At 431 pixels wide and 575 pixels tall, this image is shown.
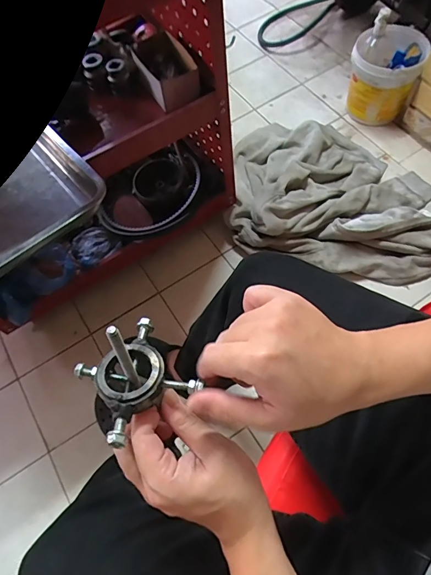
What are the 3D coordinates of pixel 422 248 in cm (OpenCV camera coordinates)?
(49.3, -9.4, 94.2)

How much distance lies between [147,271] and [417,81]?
868 mm

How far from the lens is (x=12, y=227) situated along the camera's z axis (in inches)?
24.26

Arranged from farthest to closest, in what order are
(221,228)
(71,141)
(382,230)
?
(221,228)
(382,230)
(71,141)

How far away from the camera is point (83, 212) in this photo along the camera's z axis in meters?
0.59

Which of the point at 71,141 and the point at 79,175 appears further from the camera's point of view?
the point at 71,141

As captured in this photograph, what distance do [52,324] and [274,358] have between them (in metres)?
0.87

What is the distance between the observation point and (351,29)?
124.1 cm

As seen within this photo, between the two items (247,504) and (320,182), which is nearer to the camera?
(247,504)

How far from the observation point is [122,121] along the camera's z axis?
2.697ft

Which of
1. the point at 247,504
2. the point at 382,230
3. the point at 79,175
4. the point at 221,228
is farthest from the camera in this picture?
the point at 221,228

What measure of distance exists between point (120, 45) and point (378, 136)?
2.483ft

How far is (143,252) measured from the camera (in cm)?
103.5

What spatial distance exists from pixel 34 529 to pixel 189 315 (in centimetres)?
54.7

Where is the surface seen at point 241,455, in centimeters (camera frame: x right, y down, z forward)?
(1.9, 12.5, 29.2)

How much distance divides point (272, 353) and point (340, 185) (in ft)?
3.03

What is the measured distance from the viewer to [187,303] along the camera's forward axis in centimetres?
98.9

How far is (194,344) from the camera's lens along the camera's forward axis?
2.210 ft

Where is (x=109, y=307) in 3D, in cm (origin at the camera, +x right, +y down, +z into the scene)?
(-26.6, 4.9, 99.4)

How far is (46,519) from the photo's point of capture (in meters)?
0.80

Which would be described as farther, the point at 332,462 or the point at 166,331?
the point at 166,331

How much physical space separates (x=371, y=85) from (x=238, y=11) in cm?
53.8

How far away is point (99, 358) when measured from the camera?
0.94 meters
